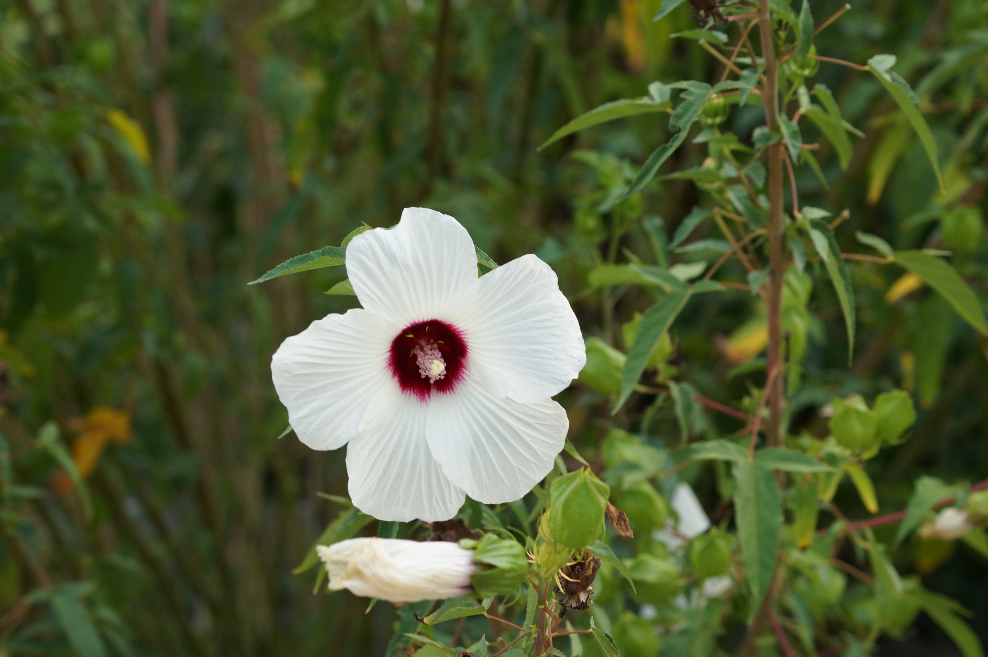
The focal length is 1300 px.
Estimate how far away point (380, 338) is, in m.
0.500
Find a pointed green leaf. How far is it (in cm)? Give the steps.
Location: (838, 278)
Edge pixels: (820, 220), (853, 359)
Size in the image = sqrt((853 - 820)**2 + (359 - 220)**2) = 143 px
Real size ~ 6.3 cm
Distance = focal length * real size / size in the image = 1300 * 6.3 / 143 = 57.3 cm
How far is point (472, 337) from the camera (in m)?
0.510
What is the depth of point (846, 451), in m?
0.654
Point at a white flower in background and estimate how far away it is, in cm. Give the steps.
Location: (434, 371)
Edge pixels: (363, 510), (526, 255)
Size in the image = sqrt((526 - 363)**2 + (510 - 255)**2) = 303 px
Real size ~ 11.5 cm
Distance = focal length * real size / size in the image = 1300 * 11.5 / 303 = 49.3 cm
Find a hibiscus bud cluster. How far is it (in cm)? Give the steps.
Location: (423, 568)
Edge pixels: (326, 568), (526, 568)
Size in the image = 526 - 326 = 200 px
Real size ~ 7.5 cm
Distance = focal length * real size / size in the image = 1300 * 7.5 / 200 = 48.8 cm
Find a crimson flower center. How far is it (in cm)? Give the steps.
Location: (428, 358)
Edge pixels: (400, 386), (456, 329)
Size in the image = sqrt((456 - 400)**2 + (386 - 329)**2) = 80 px
Real size ~ 3.2 cm
Distance = focal length * real size / size in the image = 1300 * 3.2 / 80 = 52.0 cm
